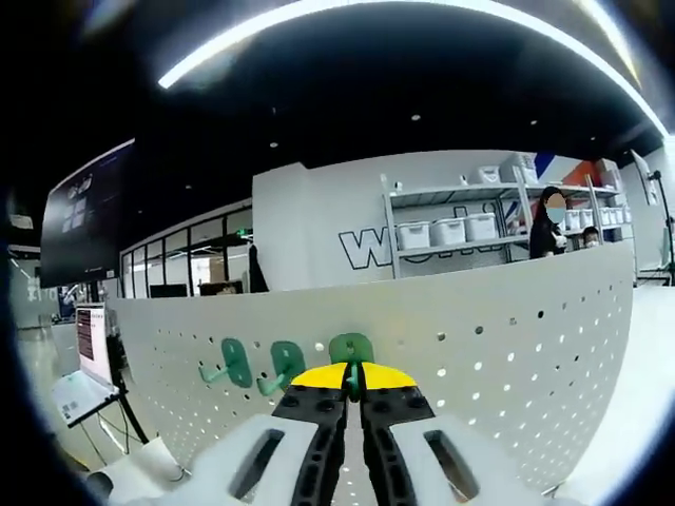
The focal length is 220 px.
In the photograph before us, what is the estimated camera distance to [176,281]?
3.699 meters

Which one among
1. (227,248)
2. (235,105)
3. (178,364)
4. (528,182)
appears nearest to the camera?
(178,364)

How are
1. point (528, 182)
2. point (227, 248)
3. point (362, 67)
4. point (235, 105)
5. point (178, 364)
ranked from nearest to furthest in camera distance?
point (178, 364), point (362, 67), point (235, 105), point (528, 182), point (227, 248)

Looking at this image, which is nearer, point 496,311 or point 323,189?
point 496,311

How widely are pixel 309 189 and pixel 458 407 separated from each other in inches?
114.53

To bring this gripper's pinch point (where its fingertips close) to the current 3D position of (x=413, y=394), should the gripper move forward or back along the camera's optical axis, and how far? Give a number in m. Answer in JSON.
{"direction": "back", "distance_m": 0.053}

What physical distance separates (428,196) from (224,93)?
2376 mm

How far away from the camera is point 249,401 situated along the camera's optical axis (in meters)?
0.149

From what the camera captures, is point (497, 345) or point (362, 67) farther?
point (362, 67)

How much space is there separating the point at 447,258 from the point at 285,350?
2.551 metres

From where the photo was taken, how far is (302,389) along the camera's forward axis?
0.077 meters

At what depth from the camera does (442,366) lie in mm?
123

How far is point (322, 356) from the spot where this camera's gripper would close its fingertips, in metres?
0.033

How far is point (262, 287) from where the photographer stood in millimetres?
2494

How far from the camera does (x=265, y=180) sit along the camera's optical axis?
2.736 m

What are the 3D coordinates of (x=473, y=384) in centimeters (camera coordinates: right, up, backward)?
(8.3, -8.5, -11.8)

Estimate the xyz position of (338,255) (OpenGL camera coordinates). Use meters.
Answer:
(-0.153, 0.044, -2.664)

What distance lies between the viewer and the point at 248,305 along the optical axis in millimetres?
149

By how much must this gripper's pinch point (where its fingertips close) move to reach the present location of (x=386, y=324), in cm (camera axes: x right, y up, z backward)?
(1.0, 1.6, -0.3)

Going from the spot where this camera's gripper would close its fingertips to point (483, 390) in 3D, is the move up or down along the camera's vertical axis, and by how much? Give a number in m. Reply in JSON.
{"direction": "down", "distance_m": 0.036}

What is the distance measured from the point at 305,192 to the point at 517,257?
2.802 metres

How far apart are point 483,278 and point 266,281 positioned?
2722 millimetres

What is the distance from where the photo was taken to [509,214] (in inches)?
90.79

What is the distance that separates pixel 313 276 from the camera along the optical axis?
262.9 cm

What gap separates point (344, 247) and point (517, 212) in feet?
7.252

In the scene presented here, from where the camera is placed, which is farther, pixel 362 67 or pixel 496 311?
pixel 362 67

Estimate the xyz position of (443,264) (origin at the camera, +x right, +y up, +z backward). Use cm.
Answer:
(106.2, -5.5, -241.4)
